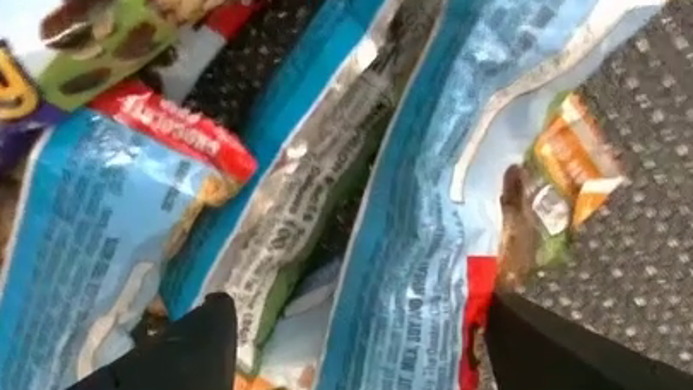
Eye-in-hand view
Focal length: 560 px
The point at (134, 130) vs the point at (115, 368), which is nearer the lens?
the point at (115, 368)
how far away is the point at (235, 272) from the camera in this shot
11.3 centimeters
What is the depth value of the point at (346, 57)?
10.7 centimeters
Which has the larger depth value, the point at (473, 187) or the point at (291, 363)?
the point at (291, 363)
